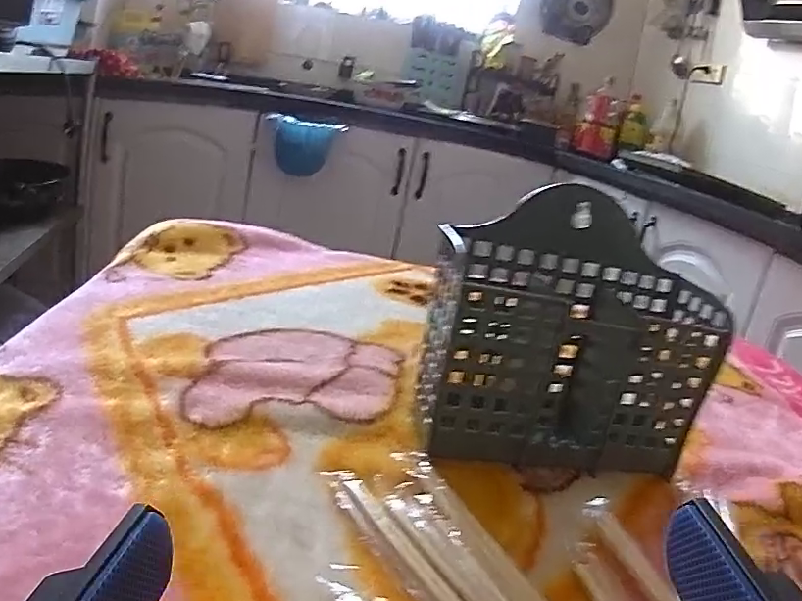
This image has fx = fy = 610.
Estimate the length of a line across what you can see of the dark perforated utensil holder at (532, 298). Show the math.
Real size ≈ 17.4 cm
Edge pixels: (564, 465), (591, 188)
Apparent size = sqrt((591 - 564)^2 + (465 - 188)^2) = 278 px
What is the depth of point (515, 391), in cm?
33.1
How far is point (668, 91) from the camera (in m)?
1.920
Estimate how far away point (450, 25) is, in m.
1.915
